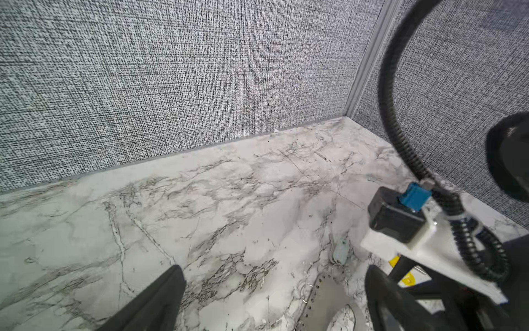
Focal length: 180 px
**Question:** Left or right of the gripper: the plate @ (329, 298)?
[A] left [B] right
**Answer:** [B]

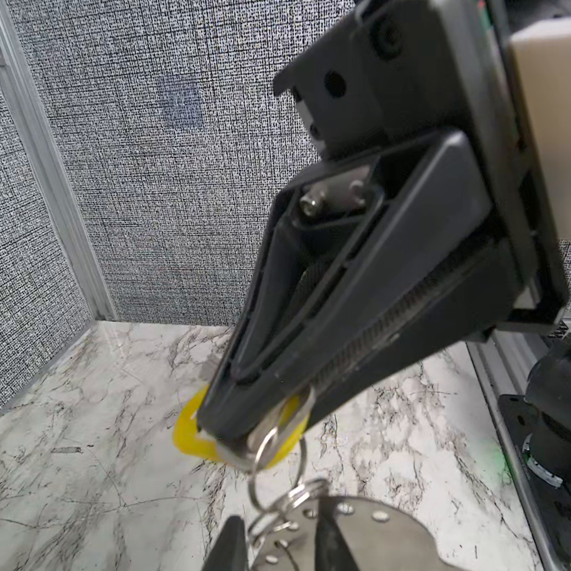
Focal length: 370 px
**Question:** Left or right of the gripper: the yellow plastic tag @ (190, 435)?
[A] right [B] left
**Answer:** [B]

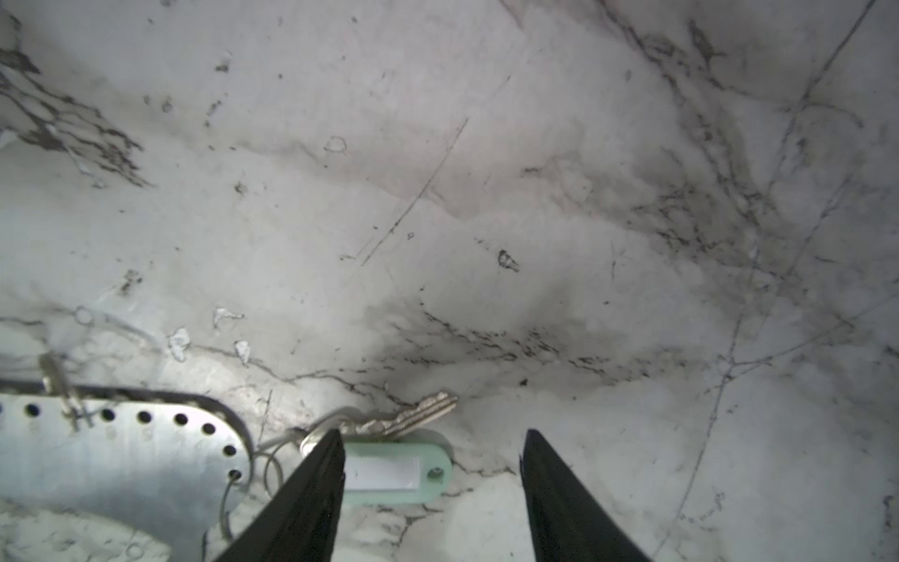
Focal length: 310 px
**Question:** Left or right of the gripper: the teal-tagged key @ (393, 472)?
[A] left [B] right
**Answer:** [A]

